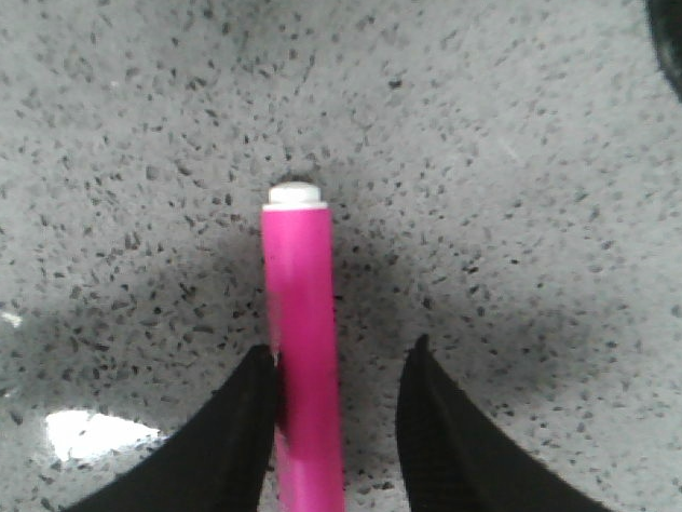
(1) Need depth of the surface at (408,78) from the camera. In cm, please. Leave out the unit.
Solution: 13.7
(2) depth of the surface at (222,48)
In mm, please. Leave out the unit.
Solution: 129
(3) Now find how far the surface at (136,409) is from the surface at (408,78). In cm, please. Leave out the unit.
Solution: 10.7
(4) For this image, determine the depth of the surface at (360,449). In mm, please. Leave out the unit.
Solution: 141
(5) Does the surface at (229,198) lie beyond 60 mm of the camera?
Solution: yep
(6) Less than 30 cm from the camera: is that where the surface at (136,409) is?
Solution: yep
